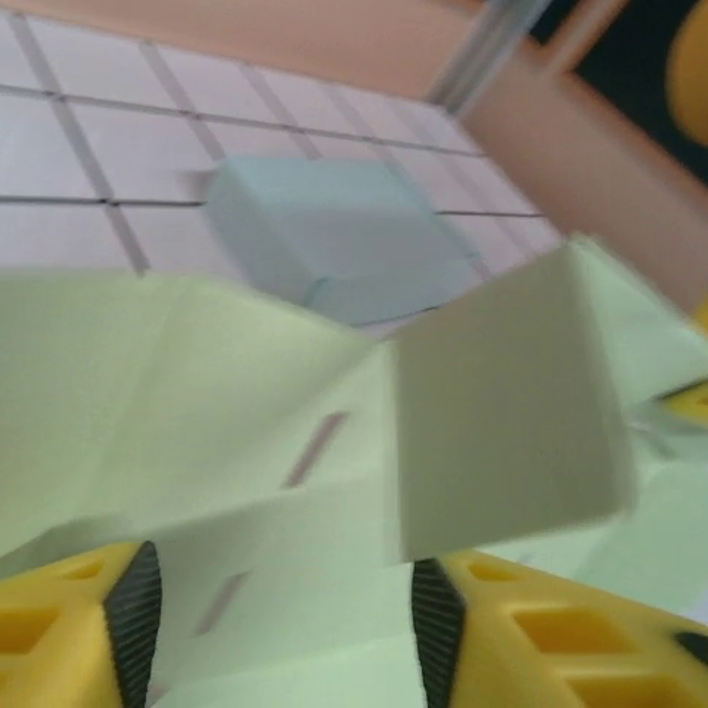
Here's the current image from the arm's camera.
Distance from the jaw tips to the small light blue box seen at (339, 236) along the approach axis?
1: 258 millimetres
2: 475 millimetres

1

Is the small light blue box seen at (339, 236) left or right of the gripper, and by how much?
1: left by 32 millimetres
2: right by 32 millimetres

2

